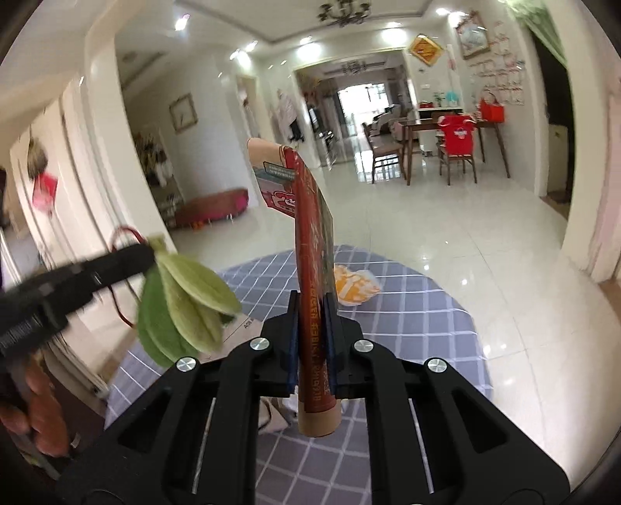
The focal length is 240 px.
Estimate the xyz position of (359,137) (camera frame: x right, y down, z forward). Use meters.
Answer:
(1.033, -2.212, 4.821)

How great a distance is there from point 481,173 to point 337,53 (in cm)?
317.1

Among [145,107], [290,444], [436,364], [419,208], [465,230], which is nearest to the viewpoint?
[436,364]

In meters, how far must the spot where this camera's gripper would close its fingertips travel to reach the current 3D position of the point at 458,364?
0.204

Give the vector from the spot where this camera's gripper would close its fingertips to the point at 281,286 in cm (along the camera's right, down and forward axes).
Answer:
(-5.6, 4.8, 29.0)

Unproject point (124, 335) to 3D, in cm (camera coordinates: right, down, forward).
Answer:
(-149.9, 76.0, 135.0)

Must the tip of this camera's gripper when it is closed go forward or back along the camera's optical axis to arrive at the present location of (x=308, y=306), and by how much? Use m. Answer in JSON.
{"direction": "back", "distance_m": 0.033}

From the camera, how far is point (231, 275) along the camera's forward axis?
0.492 m

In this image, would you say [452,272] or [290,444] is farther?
[452,272]

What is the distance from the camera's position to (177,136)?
2.927 m

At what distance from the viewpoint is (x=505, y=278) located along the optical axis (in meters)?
1.052

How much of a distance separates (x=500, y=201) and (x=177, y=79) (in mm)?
4321

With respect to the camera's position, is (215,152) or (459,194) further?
(215,152)

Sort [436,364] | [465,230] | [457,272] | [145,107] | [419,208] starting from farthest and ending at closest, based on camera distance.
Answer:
[145,107], [419,208], [465,230], [457,272], [436,364]

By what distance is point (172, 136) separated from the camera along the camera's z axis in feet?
9.606

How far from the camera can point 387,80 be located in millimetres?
4039

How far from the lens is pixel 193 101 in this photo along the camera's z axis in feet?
8.687

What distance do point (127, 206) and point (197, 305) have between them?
1756 mm

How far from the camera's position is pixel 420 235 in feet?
5.593

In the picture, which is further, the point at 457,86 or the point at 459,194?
the point at 457,86

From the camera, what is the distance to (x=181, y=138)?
293.4 centimetres

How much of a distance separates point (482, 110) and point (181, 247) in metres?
4.285

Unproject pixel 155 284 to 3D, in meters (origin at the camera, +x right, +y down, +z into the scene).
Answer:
(-0.089, 0.026, 0.113)

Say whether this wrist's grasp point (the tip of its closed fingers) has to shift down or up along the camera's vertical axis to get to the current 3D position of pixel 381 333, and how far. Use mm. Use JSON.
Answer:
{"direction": "down", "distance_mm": 83}

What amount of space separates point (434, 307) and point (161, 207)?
404.5 cm

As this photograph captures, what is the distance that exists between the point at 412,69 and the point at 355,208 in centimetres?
312.4

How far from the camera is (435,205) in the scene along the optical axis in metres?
2.070
